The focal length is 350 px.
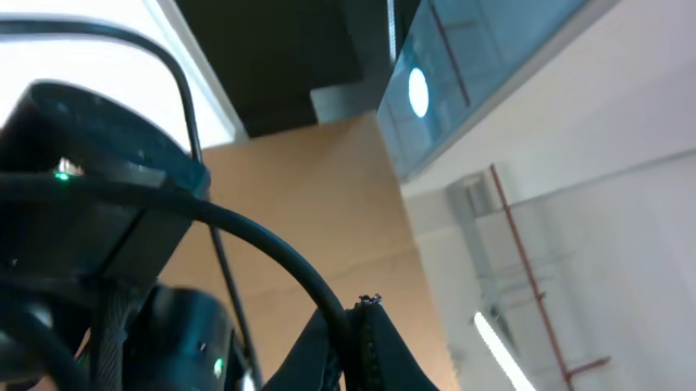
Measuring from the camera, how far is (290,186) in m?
0.966

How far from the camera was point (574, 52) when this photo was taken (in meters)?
1.021

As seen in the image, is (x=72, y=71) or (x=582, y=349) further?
(x=582, y=349)

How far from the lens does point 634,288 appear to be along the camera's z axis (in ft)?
7.664

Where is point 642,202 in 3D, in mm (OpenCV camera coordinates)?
(1708, 39, 2046)

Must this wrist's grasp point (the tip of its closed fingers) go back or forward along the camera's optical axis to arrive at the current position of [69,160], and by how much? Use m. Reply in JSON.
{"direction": "forward", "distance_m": 0.020}

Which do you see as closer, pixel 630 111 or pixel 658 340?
pixel 630 111

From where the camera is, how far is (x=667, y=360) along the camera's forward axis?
2.293 meters

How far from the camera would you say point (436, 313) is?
96.7cm

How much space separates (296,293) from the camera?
92.8cm

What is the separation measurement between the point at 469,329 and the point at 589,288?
1.300 m

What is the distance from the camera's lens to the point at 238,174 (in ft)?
3.148

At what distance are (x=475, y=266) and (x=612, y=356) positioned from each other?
1.339 meters

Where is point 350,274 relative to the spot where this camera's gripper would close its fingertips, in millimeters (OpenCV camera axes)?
(1, 177, 857)

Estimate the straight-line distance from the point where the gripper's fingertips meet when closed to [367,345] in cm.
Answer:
2.5

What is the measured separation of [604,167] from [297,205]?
1.949m

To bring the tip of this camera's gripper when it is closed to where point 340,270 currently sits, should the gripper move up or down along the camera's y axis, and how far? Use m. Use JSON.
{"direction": "down", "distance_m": 0.168}

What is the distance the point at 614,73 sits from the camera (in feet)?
4.280

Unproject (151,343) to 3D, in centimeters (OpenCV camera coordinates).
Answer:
(-9.3, 6.9, 16.4)

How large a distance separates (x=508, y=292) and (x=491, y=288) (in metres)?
0.183

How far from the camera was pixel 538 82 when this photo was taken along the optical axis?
120.1 cm

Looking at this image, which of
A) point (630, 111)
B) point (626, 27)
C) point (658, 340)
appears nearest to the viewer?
point (626, 27)

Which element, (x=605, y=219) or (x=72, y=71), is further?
(x=605, y=219)

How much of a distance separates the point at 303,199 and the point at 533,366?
3.524 metres

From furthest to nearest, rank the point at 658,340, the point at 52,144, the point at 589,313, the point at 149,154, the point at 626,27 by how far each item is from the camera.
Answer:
the point at 589,313
the point at 658,340
the point at 626,27
the point at 149,154
the point at 52,144

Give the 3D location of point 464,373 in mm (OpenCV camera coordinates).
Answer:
(1162, 1803, 3567)
